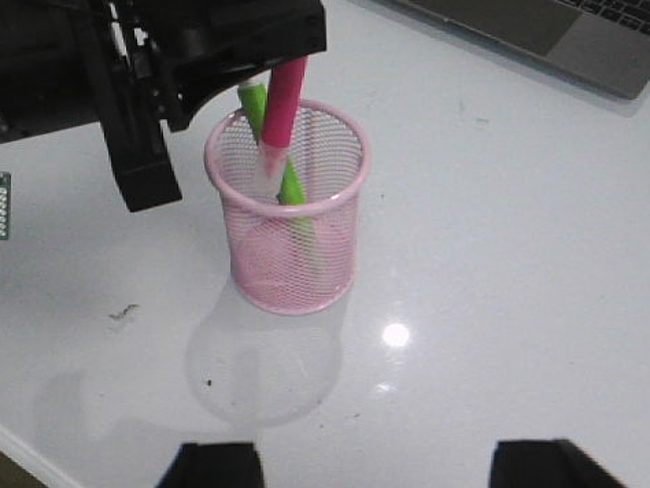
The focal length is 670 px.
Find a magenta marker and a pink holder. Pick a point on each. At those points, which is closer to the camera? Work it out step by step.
Magenta marker: pixel (287, 78), depth ≈ 32.0 cm
Pink holder: pixel (292, 251), depth ≈ 37.2 cm
Depths: 32.0 < 37.2
Answer: magenta marker
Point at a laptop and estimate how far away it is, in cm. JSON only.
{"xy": [609, 41], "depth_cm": 58.8}
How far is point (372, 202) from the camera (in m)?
0.481
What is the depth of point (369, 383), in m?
0.397
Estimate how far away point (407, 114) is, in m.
0.536
